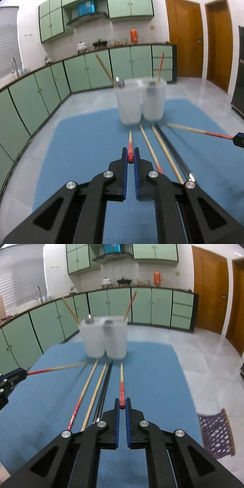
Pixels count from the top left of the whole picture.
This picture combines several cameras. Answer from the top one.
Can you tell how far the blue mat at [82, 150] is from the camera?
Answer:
about 32.0 cm
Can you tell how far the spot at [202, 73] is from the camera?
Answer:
about 237.8 cm
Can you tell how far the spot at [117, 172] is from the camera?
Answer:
about 8.5 cm
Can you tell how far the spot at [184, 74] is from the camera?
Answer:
about 247.7 cm
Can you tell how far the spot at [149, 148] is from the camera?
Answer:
about 29.2 cm
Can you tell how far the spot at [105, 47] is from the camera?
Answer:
about 202.7 cm
